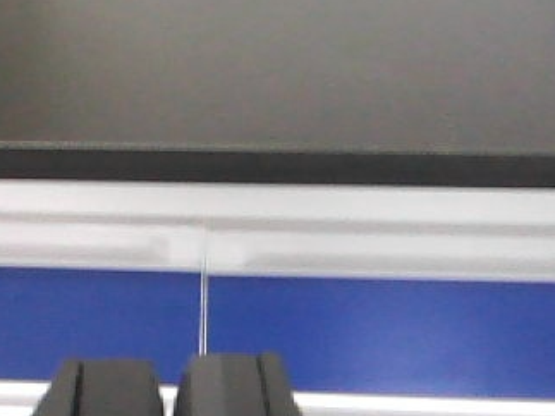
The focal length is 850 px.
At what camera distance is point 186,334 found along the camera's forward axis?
54.4 cm

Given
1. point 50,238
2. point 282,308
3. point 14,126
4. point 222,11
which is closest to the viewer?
point 14,126

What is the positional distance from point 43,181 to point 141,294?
10.6 centimetres

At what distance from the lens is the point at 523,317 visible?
0.547 m

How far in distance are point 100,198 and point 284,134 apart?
109 mm

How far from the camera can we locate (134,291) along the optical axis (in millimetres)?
522

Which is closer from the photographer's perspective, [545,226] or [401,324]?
[545,226]

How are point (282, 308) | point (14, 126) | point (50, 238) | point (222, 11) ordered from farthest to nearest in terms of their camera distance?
point (222, 11), point (282, 308), point (50, 238), point (14, 126)

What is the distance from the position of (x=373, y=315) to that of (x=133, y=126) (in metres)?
0.195

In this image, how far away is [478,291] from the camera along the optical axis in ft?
1.749

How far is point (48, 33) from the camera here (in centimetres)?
55.5

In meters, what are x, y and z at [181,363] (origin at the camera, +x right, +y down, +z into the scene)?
(-0.063, 0.103, 0.557)

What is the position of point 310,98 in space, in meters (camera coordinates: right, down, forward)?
(0.019, -0.063, 0.495)

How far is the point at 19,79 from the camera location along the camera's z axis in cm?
49.7

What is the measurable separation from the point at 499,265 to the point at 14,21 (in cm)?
35.2

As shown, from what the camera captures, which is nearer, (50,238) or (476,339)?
(50,238)

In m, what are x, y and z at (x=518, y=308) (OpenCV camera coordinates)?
(0.144, 0.061, 0.543)

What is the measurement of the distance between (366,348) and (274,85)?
0.180m

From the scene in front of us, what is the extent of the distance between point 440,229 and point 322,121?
92 mm

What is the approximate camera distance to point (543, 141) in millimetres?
464

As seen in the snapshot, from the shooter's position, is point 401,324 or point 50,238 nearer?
point 50,238

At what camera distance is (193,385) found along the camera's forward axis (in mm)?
111

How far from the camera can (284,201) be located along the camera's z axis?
0.476m
